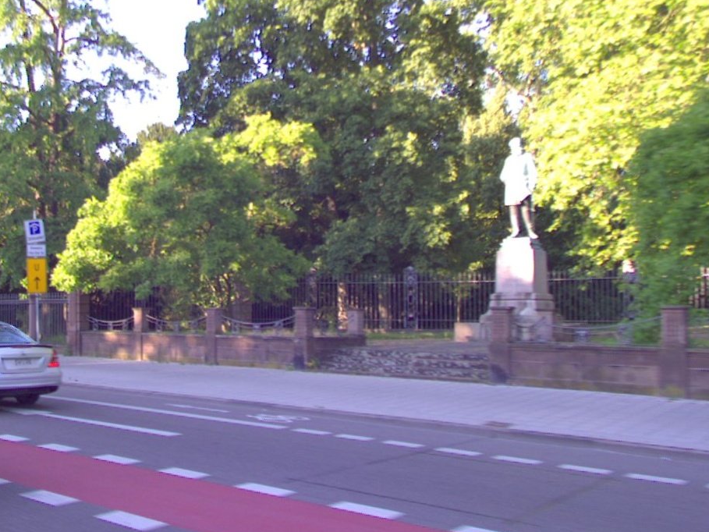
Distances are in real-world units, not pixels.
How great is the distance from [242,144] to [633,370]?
1226 centimetres

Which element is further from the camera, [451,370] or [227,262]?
[227,262]

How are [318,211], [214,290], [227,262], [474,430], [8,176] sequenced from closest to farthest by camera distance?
[474,430] < [227,262] < [214,290] < [8,176] < [318,211]

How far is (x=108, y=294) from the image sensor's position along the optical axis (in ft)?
69.0

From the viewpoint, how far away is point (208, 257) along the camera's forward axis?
23440mm

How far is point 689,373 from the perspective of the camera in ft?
45.7

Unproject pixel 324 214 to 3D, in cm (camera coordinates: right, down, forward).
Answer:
(-200, -312, 4901)

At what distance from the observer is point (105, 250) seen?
21.7 metres

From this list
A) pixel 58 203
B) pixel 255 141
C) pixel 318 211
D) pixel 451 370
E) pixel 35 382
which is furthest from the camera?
pixel 318 211

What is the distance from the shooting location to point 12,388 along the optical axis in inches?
211

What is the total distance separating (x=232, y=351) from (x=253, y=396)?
232 inches

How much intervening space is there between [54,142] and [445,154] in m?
16.1

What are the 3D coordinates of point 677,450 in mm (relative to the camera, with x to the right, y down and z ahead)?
(3557, 2034, 9516)

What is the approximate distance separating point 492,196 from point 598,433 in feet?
182

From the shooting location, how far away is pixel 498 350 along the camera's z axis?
18.8 m

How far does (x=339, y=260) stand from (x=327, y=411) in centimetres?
2424

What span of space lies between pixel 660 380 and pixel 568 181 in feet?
46.7

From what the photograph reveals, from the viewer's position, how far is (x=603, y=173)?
1084 inches

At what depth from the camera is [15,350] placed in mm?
5608

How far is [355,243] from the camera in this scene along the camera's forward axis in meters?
33.6

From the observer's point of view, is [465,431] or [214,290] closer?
[465,431]

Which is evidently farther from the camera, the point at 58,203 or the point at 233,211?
the point at 58,203

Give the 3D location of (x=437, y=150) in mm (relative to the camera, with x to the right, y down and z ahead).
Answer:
(3870, -5511, 40032)
